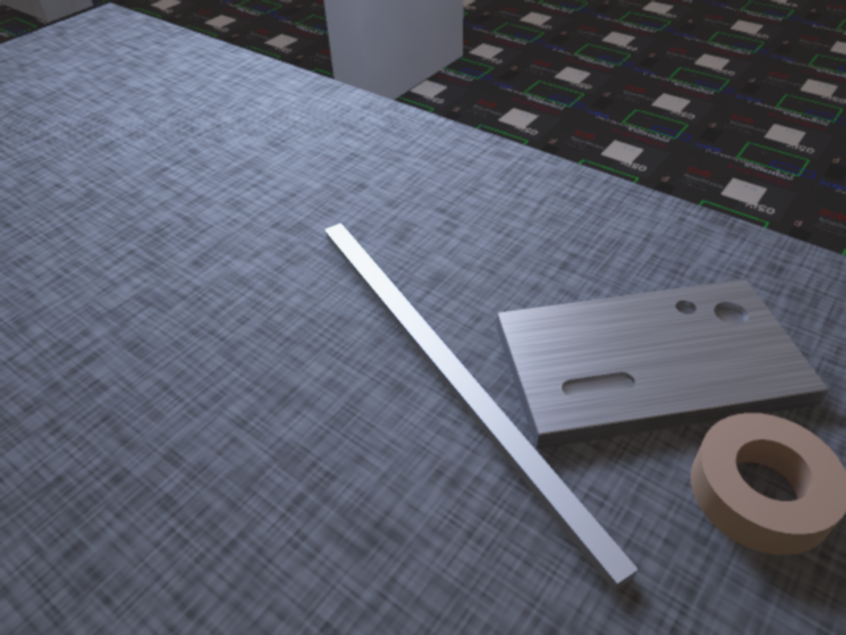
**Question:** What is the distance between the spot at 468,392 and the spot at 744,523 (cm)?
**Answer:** 14 centimetres

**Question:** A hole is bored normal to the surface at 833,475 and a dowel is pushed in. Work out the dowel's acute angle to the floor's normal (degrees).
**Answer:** 0 deg

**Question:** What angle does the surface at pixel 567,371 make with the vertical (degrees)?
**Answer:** 90 deg

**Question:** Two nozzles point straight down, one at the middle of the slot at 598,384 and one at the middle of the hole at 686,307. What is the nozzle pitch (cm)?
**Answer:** 8 centimetres

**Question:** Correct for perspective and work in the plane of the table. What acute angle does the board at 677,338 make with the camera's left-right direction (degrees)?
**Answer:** 9 deg

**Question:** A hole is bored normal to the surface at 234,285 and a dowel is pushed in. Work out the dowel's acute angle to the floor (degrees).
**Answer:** 90 deg

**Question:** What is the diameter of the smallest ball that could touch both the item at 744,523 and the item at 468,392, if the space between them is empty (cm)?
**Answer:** 5 centimetres

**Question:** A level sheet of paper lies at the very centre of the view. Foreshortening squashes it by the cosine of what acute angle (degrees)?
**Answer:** 45 deg

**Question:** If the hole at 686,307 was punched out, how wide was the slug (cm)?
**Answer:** 1 centimetre

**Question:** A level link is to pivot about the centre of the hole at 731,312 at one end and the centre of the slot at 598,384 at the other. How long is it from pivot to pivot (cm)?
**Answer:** 10 centimetres

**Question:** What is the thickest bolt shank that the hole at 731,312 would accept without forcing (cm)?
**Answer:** 2 centimetres

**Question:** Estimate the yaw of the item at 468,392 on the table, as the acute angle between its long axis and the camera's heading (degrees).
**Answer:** 29 deg

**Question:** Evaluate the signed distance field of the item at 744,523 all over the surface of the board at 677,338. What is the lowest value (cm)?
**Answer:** 1 centimetre

